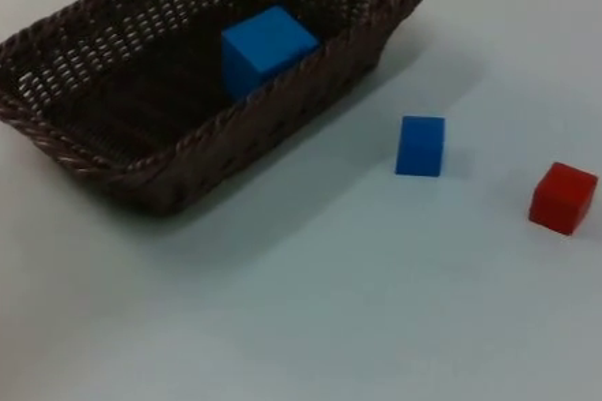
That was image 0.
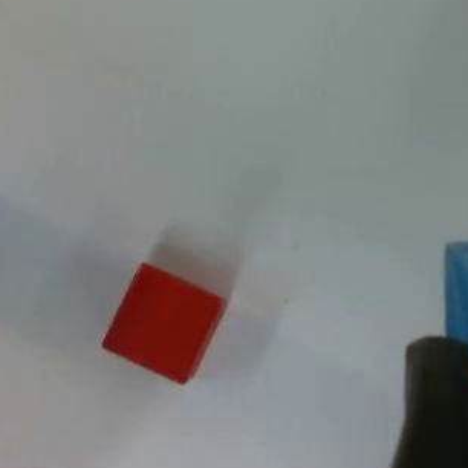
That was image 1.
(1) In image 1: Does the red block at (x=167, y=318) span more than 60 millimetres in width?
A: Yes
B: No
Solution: B: No
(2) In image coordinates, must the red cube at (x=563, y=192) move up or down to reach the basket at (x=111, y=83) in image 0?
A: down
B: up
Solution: B: up
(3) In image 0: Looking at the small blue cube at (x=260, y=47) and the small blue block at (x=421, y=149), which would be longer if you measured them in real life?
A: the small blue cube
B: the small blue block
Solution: A: the small blue cube
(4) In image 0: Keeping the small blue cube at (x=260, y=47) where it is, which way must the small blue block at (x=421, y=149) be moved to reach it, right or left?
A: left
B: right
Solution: A: left
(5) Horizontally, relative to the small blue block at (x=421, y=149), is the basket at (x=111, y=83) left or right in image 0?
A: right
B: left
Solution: B: left
